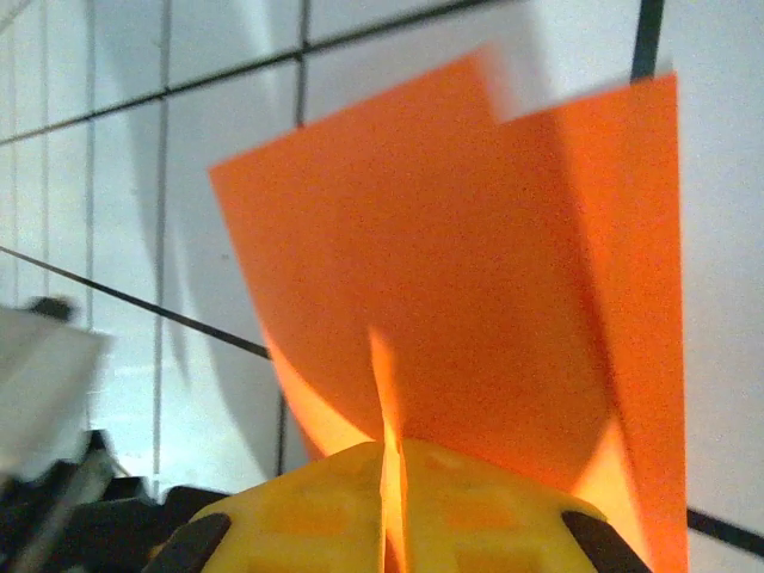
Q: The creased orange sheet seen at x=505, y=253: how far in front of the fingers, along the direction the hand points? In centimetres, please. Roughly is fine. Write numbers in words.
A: three centimetres
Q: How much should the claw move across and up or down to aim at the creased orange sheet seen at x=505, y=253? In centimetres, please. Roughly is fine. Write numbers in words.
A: right: three centimetres and up: three centimetres
